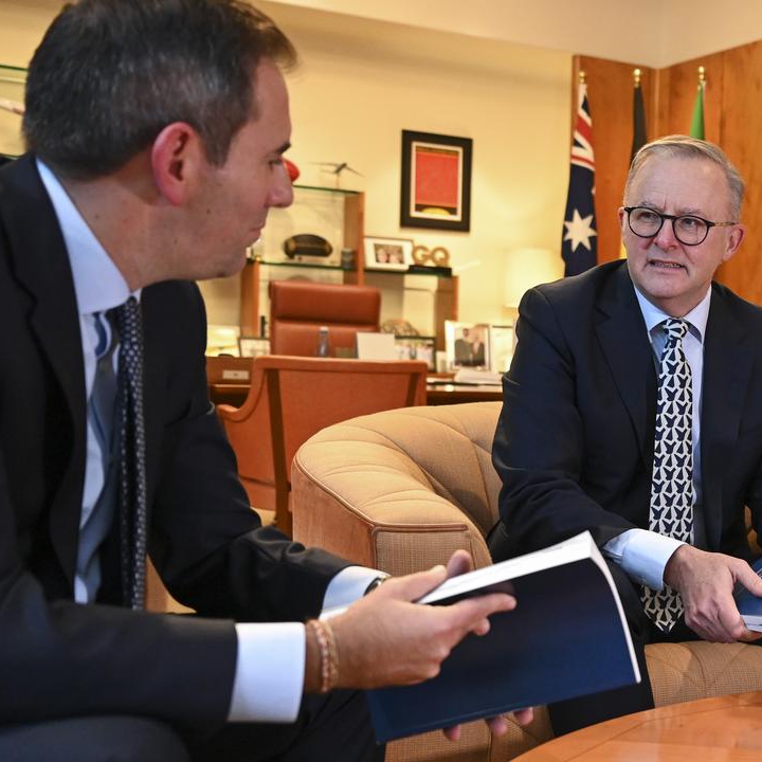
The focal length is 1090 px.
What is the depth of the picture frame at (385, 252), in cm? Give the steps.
Opposite edges: (363, 253), (412, 256)
Physical size ≈ 33.8 cm
Apparent size = sqrt((412 - 363)^2 + (256 - 253)^2) = 49 px
Distance = focal length * physical size / apparent size = 1090 * 33.8 / 49 = 751.9 cm
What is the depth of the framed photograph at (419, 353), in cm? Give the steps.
Opposite edges: (397, 351), (436, 351)
Physical size ≈ 20.7 cm
Apparent size = 436 - 397 = 39 px
Distance = focal length * physical size / apparent size = 1090 * 20.7 / 39 = 578.5 cm
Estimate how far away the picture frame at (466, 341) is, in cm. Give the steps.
Opposite edges: (461, 322), (461, 368)
Physical size ≈ 21.8 cm
Apparent size = 368 - 322 = 46 px
Distance = focal length * physical size / apparent size = 1090 * 21.8 / 46 = 516.6 cm
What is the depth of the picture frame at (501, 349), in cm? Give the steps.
Opposite edges: (502, 325), (503, 373)
Physical size ≈ 22.6 cm
Apparent size = sqrt((503 - 502)^2 + (373 - 325)^2) = 48 px
Distance = focal length * physical size / apparent size = 1090 * 22.6 / 48 = 513.2 cm
